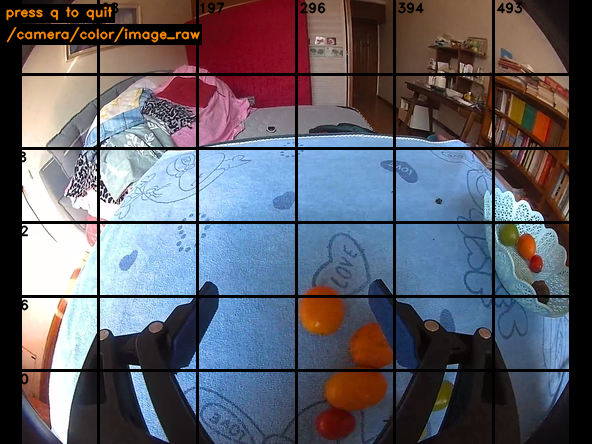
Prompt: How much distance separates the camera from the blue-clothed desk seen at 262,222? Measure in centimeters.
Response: 25.8 cm

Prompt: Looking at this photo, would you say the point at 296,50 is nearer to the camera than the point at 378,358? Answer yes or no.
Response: no

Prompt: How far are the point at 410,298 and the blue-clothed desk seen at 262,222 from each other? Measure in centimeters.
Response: 19.0 cm

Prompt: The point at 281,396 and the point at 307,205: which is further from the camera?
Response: the point at 307,205

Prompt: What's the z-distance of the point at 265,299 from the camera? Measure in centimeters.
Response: 18.8 cm

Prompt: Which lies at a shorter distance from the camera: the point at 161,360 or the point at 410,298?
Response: the point at 161,360

